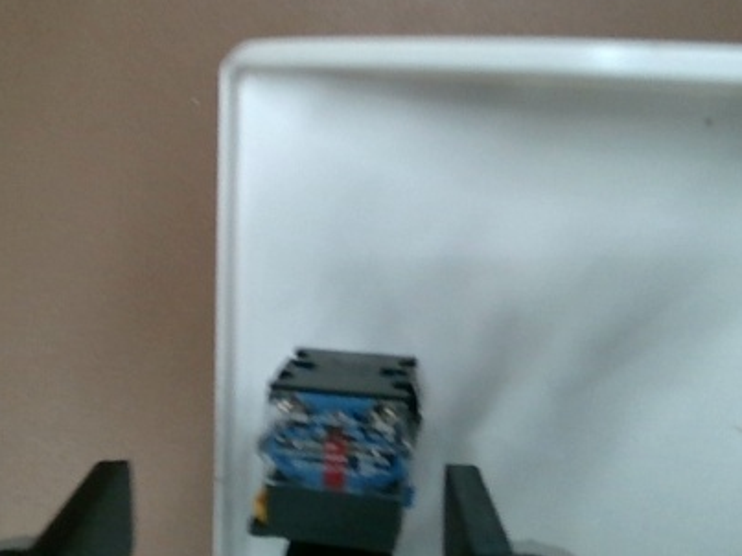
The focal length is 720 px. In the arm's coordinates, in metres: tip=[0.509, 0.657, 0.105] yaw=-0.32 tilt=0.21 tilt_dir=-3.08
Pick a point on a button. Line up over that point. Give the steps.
Button: at (336, 492)
Going straight down, the gripper lands at: (302, 476)
Gap right in the picture ≈ 0.009 m
Gap up in the picture ≈ -0.002 m
Picture right, in the arm's axes = (cos(yaw), sin(yaw)) = (cos(-0.32), sin(-0.32)) = (0.949, -0.315)
Picture up, in the arm's axes = (-sin(yaw), cos(yaw)) = (0.315, 0.949)
Move = gap right * picture right + gap up * picture up = 0.009 * (0.949, -0.315) + (-0.002) * (0.315, 0.949) = (0.008, -0.005) m
New position = tip + move = (0.509, 0.657) + (0.008, -0.005) = (0.517, 0.652) m
Length of the move = sqrt(0.008^2 + (-0.005)^2) = 0.009 m
Already lined up (within 0.02 m)? 0.009 < 0.02, so yes
